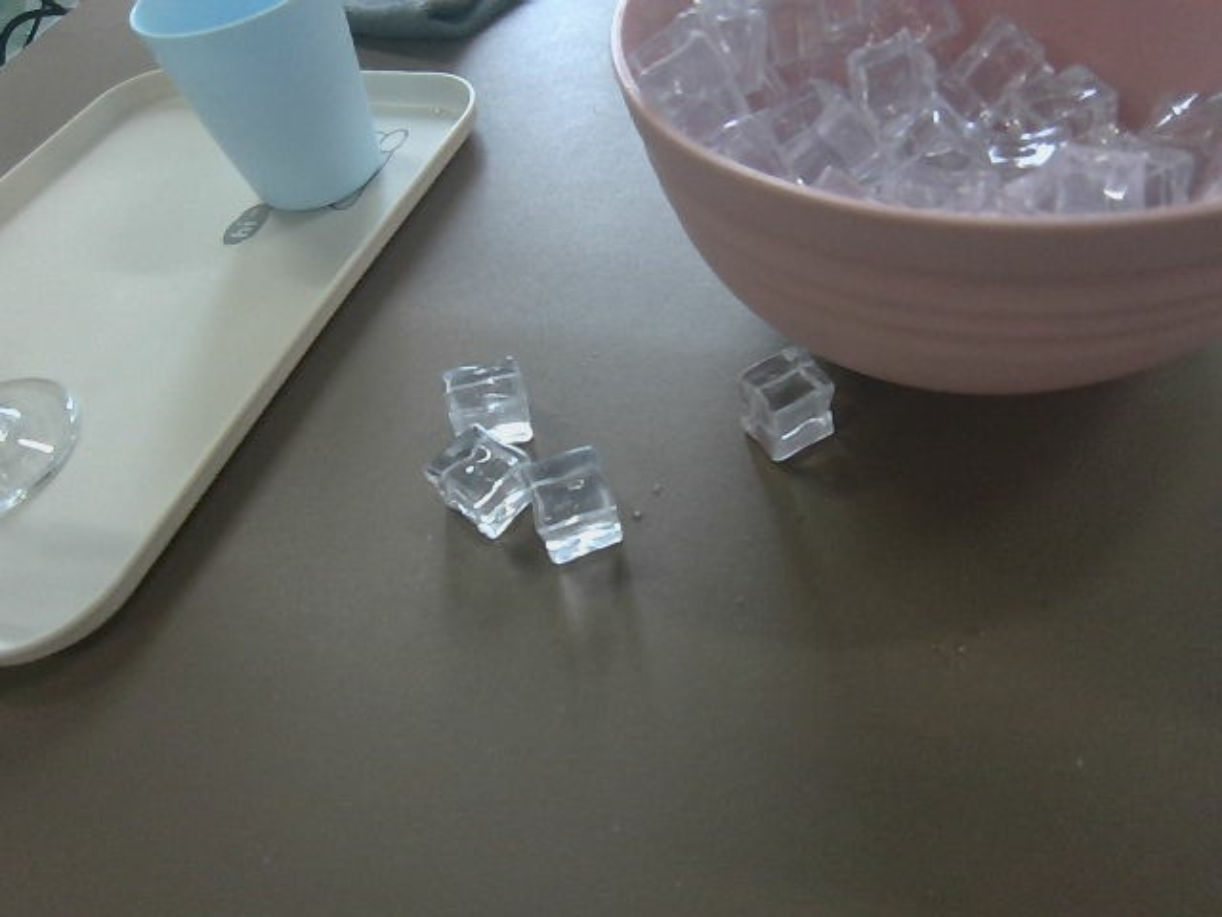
In this photo, of the bowl and the ice at x=787, y=390, the more distant one is the ice.
Edge to edge, the ice at x=787, y=390 spans 3 centimeters.
The ice at x=787, y=390 and the bowl at x=974, y=304 are 8 centimeters apart.
